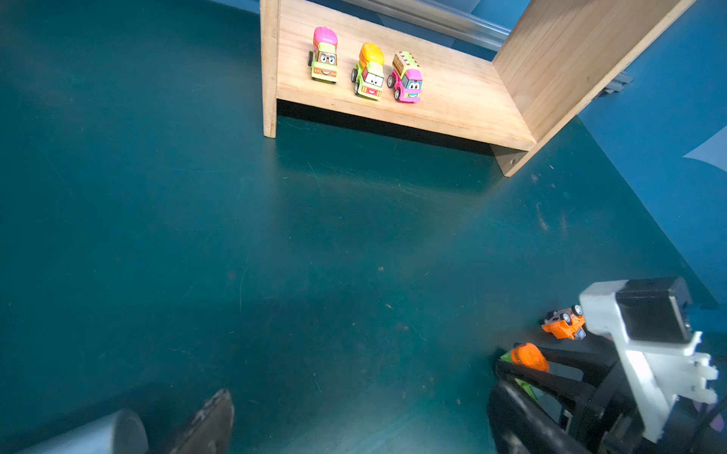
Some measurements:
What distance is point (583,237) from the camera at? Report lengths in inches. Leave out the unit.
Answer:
16.5
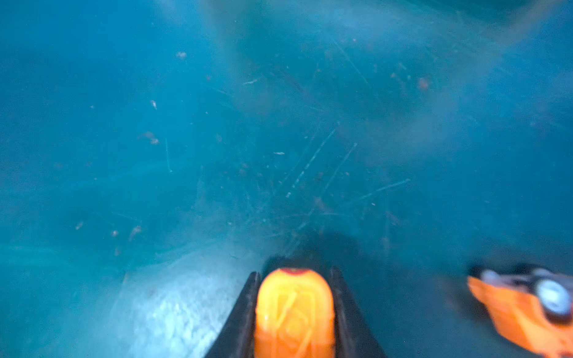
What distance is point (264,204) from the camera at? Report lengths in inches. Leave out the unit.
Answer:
4.6
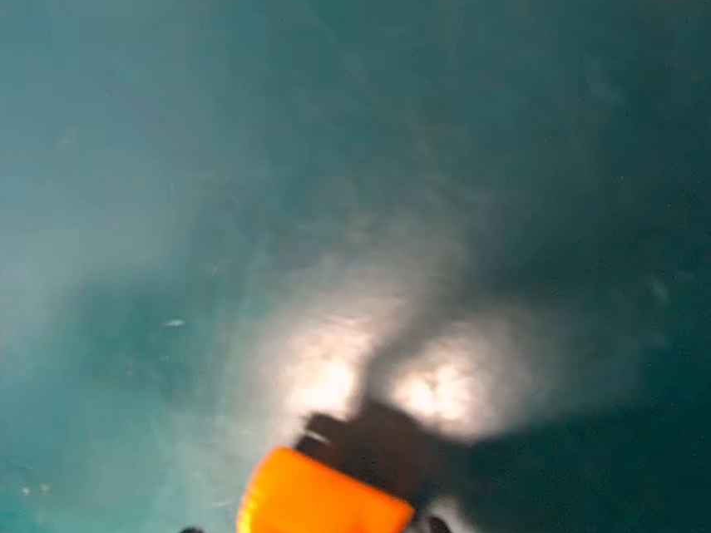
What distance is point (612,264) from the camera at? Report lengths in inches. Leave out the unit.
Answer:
3.5
